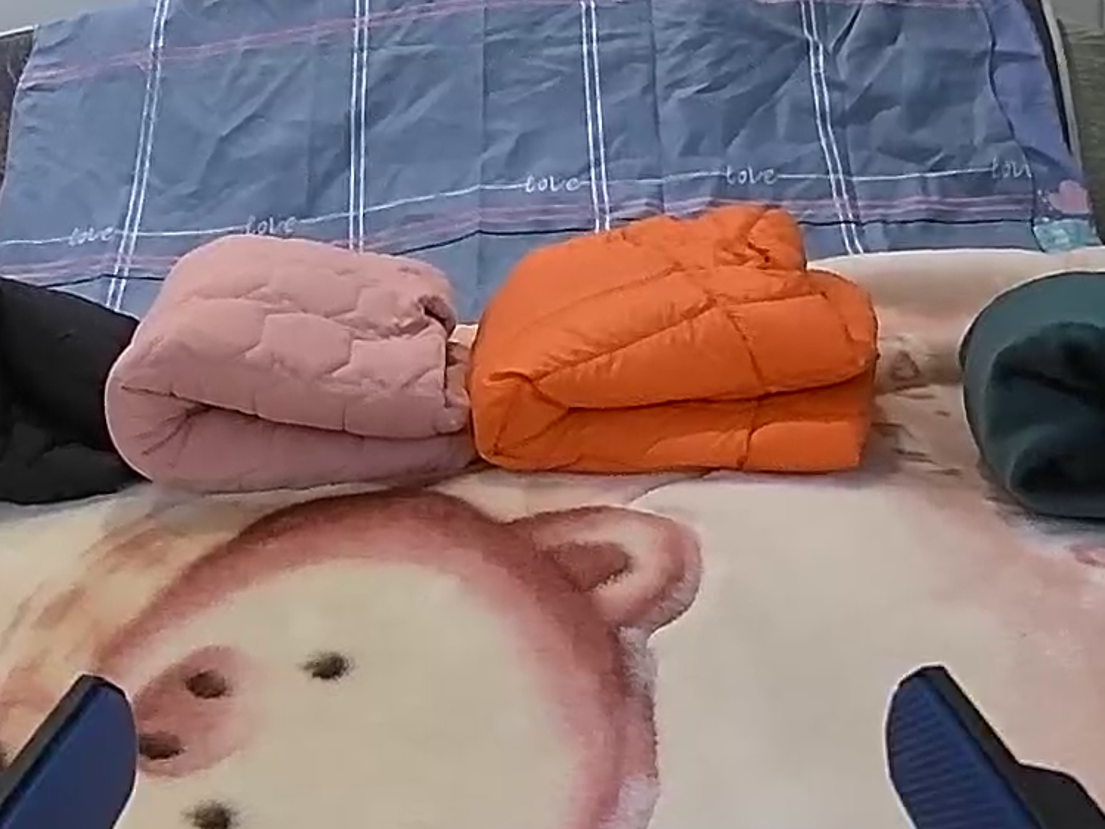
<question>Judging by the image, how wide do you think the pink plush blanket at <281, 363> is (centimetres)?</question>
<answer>20</answer>
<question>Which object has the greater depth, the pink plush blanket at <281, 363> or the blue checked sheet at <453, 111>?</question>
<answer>blue checked sheet</answer>
